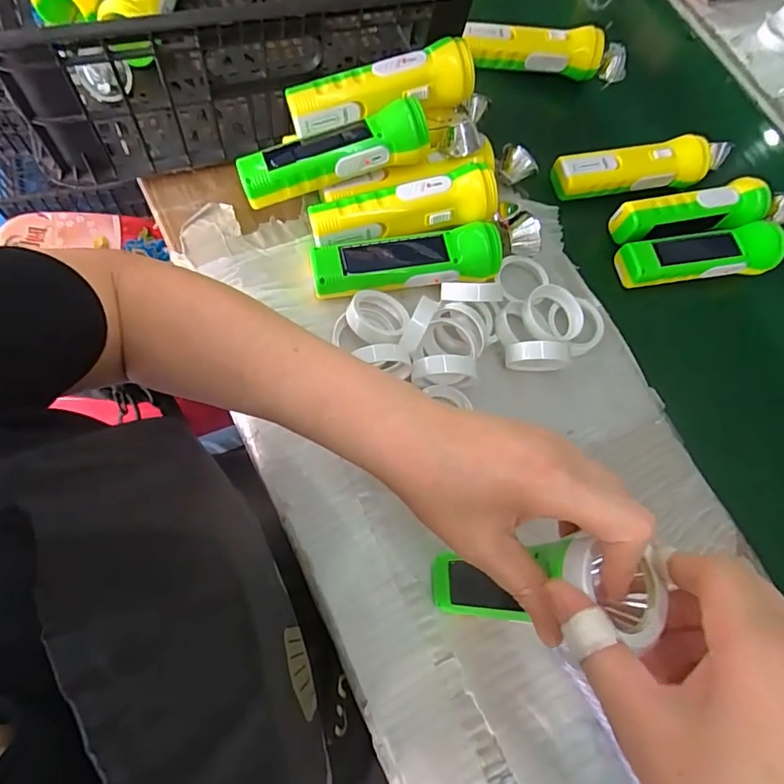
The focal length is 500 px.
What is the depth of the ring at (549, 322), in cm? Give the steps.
Opposite edges: (521, 314), (583, 314)
Real span ≈ 5.4 cm
Span in the image = 583 - 521 = 62 px
Depth = focal length * real span / span in the image = 500 * 5.4 / 62 = 43.5 cm
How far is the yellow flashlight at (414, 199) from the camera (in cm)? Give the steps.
Opposite edges: (311, 228), (497, 187)
Real span ≈ 16.8 cm
Span in the image = sqrt((497 - 311)^2 + (228 - 187)^2) = 190 px
Depth = focal length * real span / span in the image = 500 * 16.8 / 190 = 44.2 cm
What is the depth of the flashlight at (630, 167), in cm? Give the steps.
Opposite edges: (551, 182), (730, 151)
Real span ≈ 18.5 cm
Span in the image = sqrt((730 - 551)^2 + (182 - 151)^2) = 182 px
Depth = focal length * real span / span in the image = 500 * 18.5 / 182 = 50.8 cm
